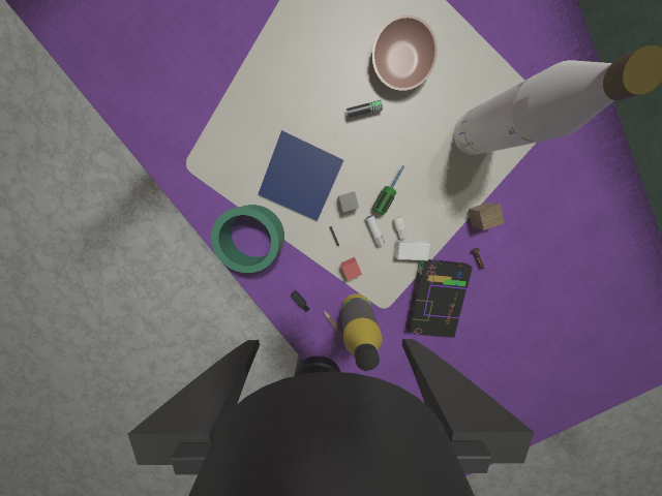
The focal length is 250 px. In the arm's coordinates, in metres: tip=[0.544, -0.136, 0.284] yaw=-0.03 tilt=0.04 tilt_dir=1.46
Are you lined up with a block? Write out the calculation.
Block: at (351, 269)
Where the gripper would land: (329, 244)
Error right in the image: about 0.034 m
Error up in the image: about -0.035 m
Image right, in the arm's axes = (cos(yaw), sin(yaw)) = (cos(-0.03), sin(-0.03)) = (1.000, -0.030)
Image up, in the arm's axes = (-sin(yaw), cos(yaw)) = (0.030, 1.000)
Move = error right * image right + error up * image up = 0.034 * (1.000, -0.030) + (-0.035) * (0.030, 1.000) = (0.033, -0.036) m
Target = tip + move = (0.544, -0.136) + (0.033, -0.036) = (0.577, -0.172) m
Length of the move = sqrt(0.033^2 + (-0.036)^2) = 0.049 m
Lined up (within 0.02 m)? 0.049 >= 0.02, so no
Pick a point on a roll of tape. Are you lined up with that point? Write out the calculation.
Roll of tape: at (230, 248)
Where the gripper would land: (329, 244)
Error right in the image: about -0.157 m
Error up in the image: about -0.001 m
Image right, in the arm's axes = (cos(yaw), sin(yaw)) = (cos(-0.03), sin(-0.03)) = (1.000, -0.030)
Image up, in the arm's axes = (-sin(yaw), cos(yaw)) = (0.030, 1.000)
Move = error right * image right + error up * image up = -0.157 * (1.000, -0.030) + (-0.001) * (0.030, 1.000) = (-0.157, 0.004) m
Target = tip + move = (0.544, -0.136) + (-0.157, 0.004) = (0.387, -0.132) m
Length of the move = sqrt((-0.157)^2 + 0.004^2) = 0.157 m
Lined up (within 0.02 m)? 0.157 >= 0.02, so no
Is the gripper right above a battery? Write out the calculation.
Battery: at (374, 230)
Where the gripper would land: (329, 244)
Error right in the image: about 0.071 m
Error up in the image: about 0.025 m
Image right, in the arm's axes = (cos(yaw), sin(yaw)) = (cos(-0.03), sin(-0.03)) = (1.000, -0.030)
Image up, in the arm's axes = (-sin(yaw), cos(yaw)) = (0.030, 1.000)
Move = error right * image right + error up * image up = 0.071 * (1.000, -0.030) + 0.025 * (0.030, 1.000) = (0.072, 0.023) m
Target = tip + move = (0.544, -0.136) + (0.072, 0.023) = (0.616, -0.113) m
Length of the move = sqrt(0.072^2 + 0.023^2) = 0.076 m
Lined up (within 0.02 m)? 0.076 >= 0.02, so no
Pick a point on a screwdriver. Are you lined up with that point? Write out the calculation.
Screwdriver: at (386, 196)
Where the gripper would land: (329, 244)
Error right in the image: about 0.085 m
Error up in the image: about 0.078 m
Image right, in the arm's axes = (cos(yaw), sin(yaw)) = (cos(-0.03), sin(-0.03)) = (1.000, -0.030)
Image up, in the arm's axes = (-sin(yaw), cos(yaw)) = (0.030, 1.000)
Move = error right * image right + error up * image up = 0.085 * (1.000, -0.030) + 0.078 * (0.030, 1.000) = (0.087, 0.075) m
Target = tip + move = (0.544, -0.136) + (0.087, 0.075) = (0.631, -0.061) m
Length of the move = sqrt(0.087^2 + 0.075^2) = 0.115 m
Lined up (within 0.02 m)? 0.115 >= 0.02, so no
